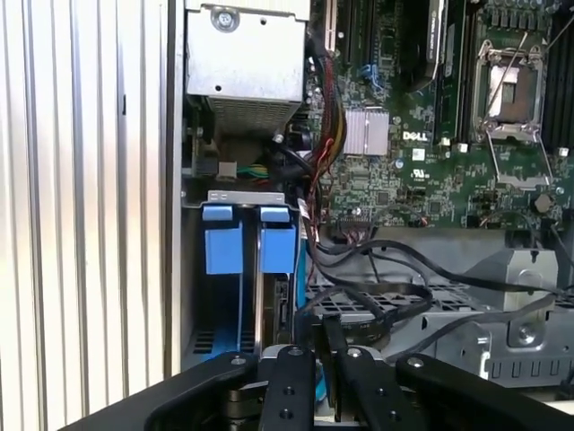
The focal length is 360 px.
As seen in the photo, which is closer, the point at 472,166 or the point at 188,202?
the point at 188,202

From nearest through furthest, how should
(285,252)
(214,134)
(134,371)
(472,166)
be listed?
(285,252) → (214,134) → (134,371) → (472,166)

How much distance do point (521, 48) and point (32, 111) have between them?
48.0cm

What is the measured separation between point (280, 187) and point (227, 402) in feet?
0.67

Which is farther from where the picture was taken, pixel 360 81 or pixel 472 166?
pixel 472 166

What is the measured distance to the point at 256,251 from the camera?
219mm

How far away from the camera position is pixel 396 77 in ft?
1.14

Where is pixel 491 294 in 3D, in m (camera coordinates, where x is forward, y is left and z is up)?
(0.308, -0.180, -0.065)

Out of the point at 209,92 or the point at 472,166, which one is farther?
the point at 472,166

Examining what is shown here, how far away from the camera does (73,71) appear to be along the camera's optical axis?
1.046 feet

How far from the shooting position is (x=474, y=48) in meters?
0.35

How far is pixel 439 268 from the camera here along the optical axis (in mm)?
368

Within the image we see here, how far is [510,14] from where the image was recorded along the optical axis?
356mm

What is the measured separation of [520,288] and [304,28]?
263 millimetres

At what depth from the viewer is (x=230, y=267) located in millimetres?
205

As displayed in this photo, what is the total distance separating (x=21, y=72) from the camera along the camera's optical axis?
311 millimetres

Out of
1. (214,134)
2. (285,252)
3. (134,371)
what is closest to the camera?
(285,252)

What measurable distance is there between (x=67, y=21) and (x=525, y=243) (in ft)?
1.68

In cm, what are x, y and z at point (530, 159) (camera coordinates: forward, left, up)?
(37.9, -26.3, 6.6)

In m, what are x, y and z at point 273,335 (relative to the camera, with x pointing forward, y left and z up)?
(0.219, 0.008, -0.071)

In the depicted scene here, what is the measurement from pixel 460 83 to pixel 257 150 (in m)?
0.21

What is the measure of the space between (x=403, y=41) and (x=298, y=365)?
12.76 inches

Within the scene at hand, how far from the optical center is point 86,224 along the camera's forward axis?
33.0 centimetres
